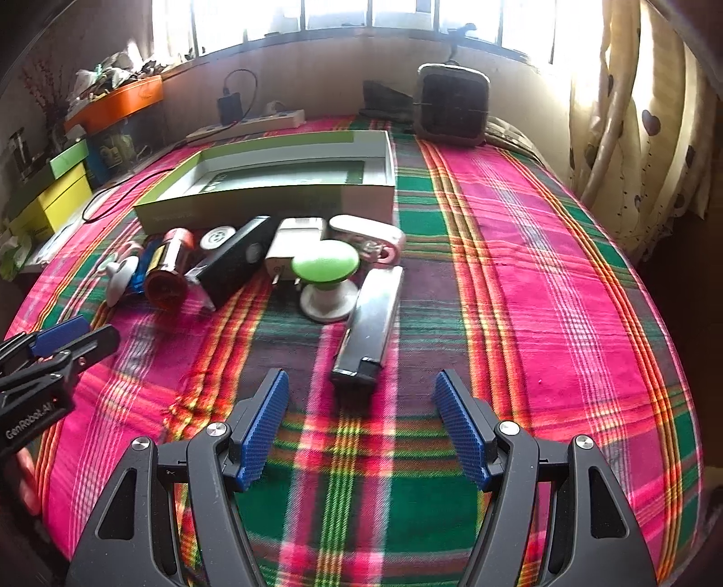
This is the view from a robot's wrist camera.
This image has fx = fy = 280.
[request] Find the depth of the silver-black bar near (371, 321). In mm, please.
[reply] 138 millimetres
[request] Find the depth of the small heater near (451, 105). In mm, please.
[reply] 320 millimetres
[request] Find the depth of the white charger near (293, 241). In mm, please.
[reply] 164 millimetres
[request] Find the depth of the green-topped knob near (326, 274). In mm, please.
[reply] 132 millimetres
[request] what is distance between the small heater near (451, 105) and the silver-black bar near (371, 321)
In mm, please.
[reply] 376 millimetres
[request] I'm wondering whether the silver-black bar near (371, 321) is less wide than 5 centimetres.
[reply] yes
